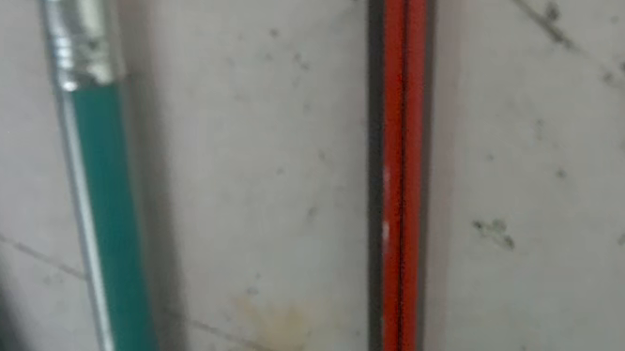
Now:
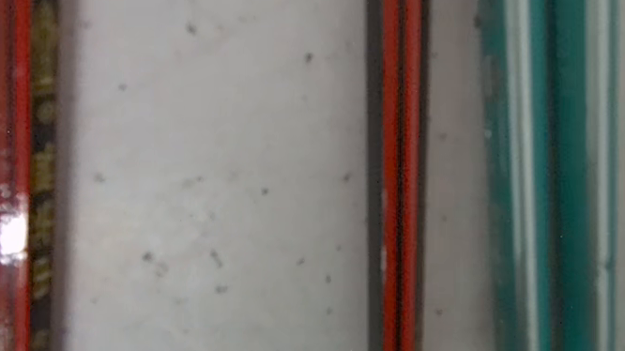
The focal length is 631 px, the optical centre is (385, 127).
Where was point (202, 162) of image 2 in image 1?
out of view
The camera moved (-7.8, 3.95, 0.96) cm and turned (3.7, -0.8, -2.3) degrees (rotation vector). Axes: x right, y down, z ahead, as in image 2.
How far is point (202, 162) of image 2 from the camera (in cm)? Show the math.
Match in image 1: out of view, so can't triangulate
Estimated depth ≈ 8.1 cm
